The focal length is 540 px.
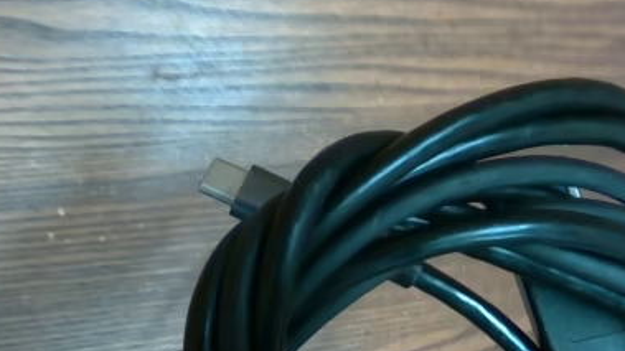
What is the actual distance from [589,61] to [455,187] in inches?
9.45

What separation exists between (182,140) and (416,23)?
12.4cm

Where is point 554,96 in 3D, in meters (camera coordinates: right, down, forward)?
(0.043, -0.014, 0.104)

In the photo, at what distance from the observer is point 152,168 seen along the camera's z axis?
0.221 meters

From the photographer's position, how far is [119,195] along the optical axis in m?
0.216

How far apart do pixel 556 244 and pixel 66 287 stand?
18.4cm

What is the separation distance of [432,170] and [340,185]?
0.017 meters

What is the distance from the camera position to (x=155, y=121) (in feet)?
0.723

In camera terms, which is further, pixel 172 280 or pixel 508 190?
pixel 172 280

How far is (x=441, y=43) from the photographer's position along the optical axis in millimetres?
267

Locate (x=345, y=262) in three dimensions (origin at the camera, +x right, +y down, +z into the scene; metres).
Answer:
(0.006, 0.015, 0.096)

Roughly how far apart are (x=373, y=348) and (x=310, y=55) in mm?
142

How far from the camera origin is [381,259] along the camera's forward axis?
0.097 metres

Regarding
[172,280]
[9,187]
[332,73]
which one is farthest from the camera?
[332,73]

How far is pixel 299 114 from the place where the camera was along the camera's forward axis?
0.797 ft

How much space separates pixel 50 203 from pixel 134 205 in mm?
34

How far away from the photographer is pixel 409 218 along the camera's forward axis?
9.6 cm

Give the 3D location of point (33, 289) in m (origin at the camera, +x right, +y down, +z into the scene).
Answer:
(-0.114, 0.047, 0.205)

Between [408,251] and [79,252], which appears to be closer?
[408,251]

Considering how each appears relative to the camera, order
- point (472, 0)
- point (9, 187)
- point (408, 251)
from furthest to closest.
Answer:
point (472, 0) → point (9, 187) → point (408, 251)

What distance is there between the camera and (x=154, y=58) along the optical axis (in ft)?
0.720

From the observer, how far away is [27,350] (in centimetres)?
20.5

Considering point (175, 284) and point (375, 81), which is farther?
point (375, 81)
